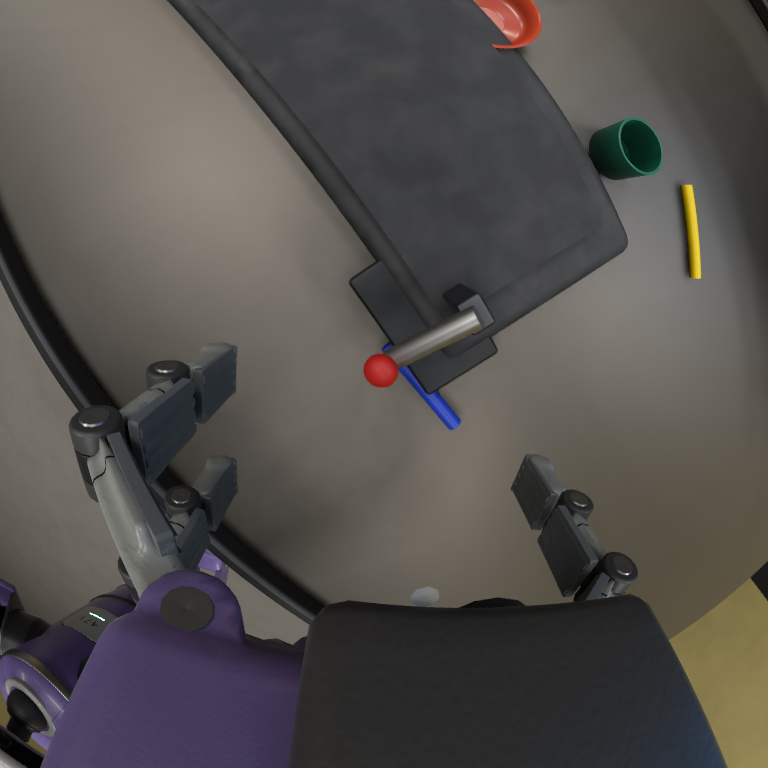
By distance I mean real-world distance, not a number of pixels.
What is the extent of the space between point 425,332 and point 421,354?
0.016 m

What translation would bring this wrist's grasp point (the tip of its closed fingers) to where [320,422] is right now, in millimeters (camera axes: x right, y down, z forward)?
(-66, 11, 221)

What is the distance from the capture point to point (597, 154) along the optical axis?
0.251m

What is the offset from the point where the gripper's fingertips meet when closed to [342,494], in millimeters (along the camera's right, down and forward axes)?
(-48, 101, 258)

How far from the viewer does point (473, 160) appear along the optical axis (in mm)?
245

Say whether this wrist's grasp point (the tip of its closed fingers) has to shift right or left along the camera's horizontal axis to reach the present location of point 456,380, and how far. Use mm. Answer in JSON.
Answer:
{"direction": "right", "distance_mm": 74}

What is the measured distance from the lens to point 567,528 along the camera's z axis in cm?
10.9

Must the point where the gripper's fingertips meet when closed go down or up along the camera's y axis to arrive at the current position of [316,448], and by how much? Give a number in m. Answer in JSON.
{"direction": "down", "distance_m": 0.041}

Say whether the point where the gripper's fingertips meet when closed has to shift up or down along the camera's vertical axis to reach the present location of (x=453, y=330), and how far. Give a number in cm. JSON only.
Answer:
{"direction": "up", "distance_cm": 6.5}

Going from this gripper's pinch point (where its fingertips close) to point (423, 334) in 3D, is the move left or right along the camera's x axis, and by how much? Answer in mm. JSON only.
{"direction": "right", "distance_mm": 28}

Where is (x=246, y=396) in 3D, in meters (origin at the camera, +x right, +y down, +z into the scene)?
(-0.145, 0.013, 0.361)

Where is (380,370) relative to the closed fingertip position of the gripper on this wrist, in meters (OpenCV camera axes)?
(-0.001, -0.039, 0.099)

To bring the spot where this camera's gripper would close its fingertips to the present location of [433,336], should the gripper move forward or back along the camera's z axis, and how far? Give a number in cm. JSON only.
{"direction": "forward", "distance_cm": 8.9}

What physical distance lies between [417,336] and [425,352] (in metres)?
0.012

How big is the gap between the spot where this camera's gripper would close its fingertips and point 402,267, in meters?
0.184

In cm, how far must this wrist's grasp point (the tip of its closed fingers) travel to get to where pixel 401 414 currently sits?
21.9

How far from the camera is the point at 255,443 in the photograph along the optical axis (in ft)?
1.256

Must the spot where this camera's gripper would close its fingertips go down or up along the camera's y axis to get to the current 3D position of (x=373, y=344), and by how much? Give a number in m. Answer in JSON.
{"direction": "up", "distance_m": 0.067}

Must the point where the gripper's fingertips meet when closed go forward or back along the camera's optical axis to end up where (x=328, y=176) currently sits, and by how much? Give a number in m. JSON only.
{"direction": "forward", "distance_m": 0.105}

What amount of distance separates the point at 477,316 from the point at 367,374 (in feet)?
0.286
